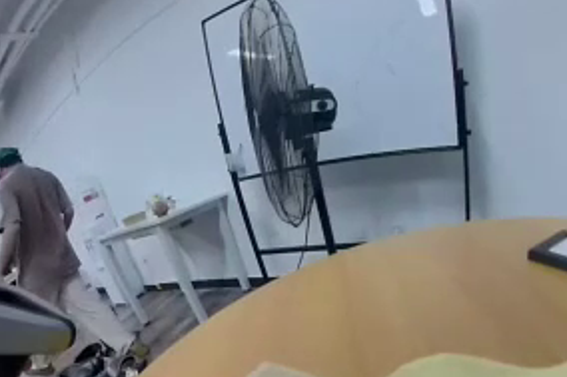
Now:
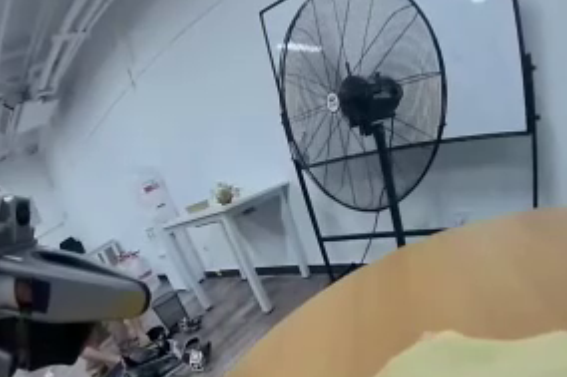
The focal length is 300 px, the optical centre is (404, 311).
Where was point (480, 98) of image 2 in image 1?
[413, 112]
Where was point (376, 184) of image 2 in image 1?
[309, 197]
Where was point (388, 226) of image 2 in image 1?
[320, 239]
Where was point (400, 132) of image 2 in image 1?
[336, 145]
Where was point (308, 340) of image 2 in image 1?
[190, 365]
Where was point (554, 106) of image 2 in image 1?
[487, 121]
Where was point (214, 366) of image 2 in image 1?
out of view
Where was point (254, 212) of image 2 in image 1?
[192, 224]
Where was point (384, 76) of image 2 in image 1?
[323, 89]
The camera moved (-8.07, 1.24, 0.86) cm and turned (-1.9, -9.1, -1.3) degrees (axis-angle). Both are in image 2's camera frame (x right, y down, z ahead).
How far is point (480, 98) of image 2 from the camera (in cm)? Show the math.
Same point in image 1: (413, 112)
Lens distortion: too large to triangulate
Estimated depth ≈ 109.5 cm
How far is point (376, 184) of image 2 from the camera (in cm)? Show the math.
Same point in image 1: (309, 197)
Lens distortion: too large to triangulate
Estimated depth ≈ 125.0 cm
